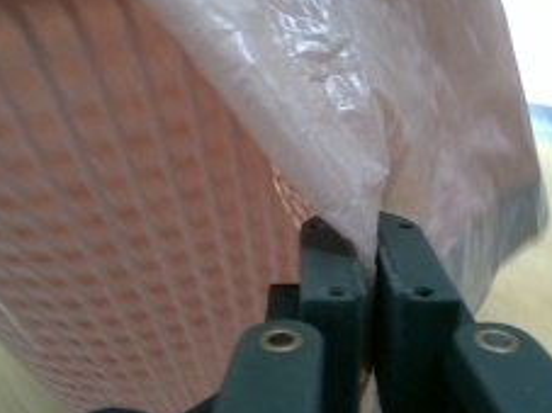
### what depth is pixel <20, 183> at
Depth: 152 millimeters.

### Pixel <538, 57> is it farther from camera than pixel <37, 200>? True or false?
True.

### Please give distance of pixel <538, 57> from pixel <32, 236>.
roughly 1856 millimeters

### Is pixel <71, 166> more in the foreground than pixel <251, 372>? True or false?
False.

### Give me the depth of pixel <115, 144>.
Maybe 146 millimeters.

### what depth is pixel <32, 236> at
Roughly 166 millimeters from the viewpoint.

